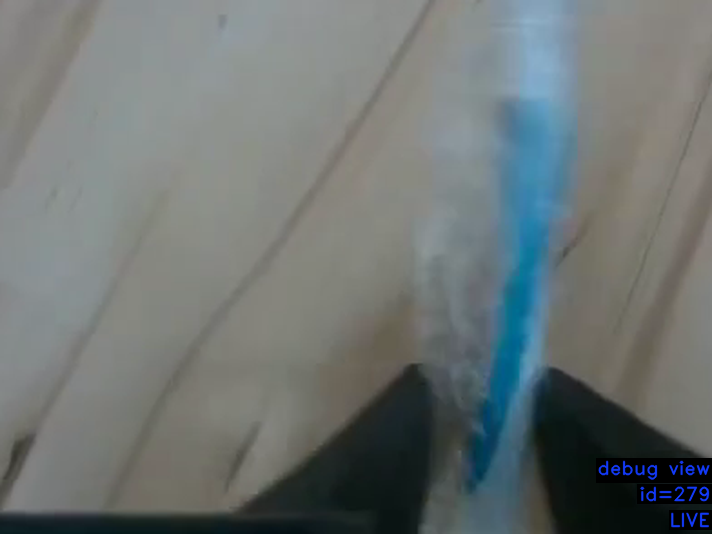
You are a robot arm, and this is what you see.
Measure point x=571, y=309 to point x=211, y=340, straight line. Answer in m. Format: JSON {"result_m": 0.05}
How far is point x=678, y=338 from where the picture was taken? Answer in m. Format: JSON {"result_m": 0.08}
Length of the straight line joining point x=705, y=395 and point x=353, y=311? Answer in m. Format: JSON {"result_m": 0.05}
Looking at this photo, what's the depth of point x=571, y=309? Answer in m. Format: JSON {"result_m": 0.09}
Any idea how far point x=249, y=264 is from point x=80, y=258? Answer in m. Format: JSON {"result_m": 0.02}
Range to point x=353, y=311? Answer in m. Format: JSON {"result_m": 0.08}
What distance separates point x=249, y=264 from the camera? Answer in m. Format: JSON {"result_m": 0.08}
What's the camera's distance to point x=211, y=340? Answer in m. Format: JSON {"result_m": 0.08}
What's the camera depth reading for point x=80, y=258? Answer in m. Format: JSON {"result_m": 0.08}
